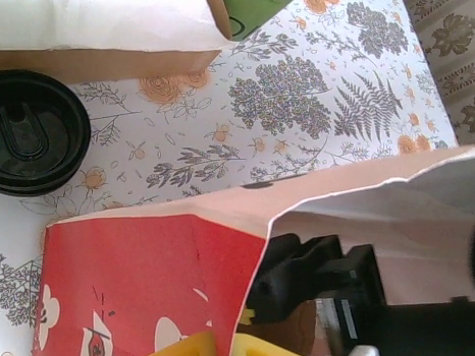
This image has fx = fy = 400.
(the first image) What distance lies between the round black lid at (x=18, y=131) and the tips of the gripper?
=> 26.1 cm
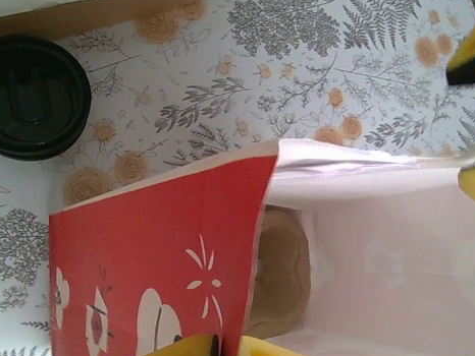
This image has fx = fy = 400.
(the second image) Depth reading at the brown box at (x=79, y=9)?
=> 29.9 cm
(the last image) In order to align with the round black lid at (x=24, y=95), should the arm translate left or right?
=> left
